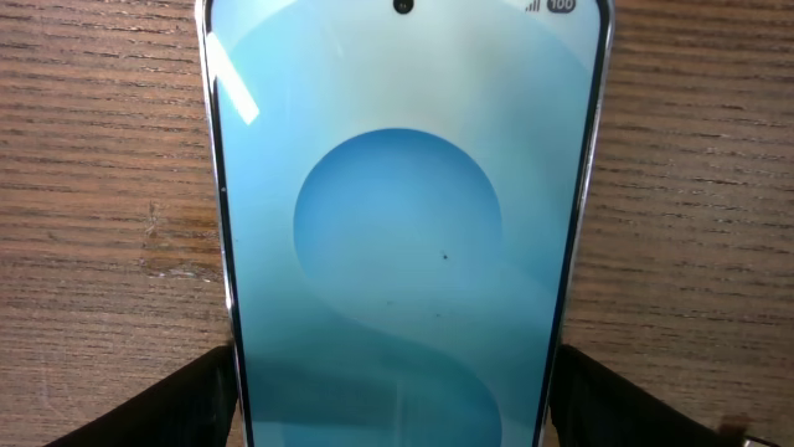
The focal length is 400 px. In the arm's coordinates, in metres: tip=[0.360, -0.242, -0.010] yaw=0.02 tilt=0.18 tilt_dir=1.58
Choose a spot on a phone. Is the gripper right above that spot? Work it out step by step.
Phone: pixel (403, 109)
Spot straight below the gripper: (394, 367)
Error right in the image ≈ 0.001 m
Error up in the image ≈ 0.058 m
Image right, in the arm's axes = (cos(yaw), sin(yaw)) = (cos(0.02), sin(0.02)) = (1.000, 0.020)
Image up, in the arm's axes = (-sin(yaw), cos(yaw)) = (-0.020, 1.000)
Move = error right · image right + error up · image up = 0.001 · (1.000, 0.020) + 0.058 · (-0.020, 1.000) = (0.000, 0.058) m
New position = tip + move = (0.360, -0.242) + (0.000, 0.058) = (0.360, -0.184) m
Distance to move = √(0.000² + 0.058²) = 0.058 m
Lined up (within 0.02 m)? 0.058 ≥ 0.02, so no
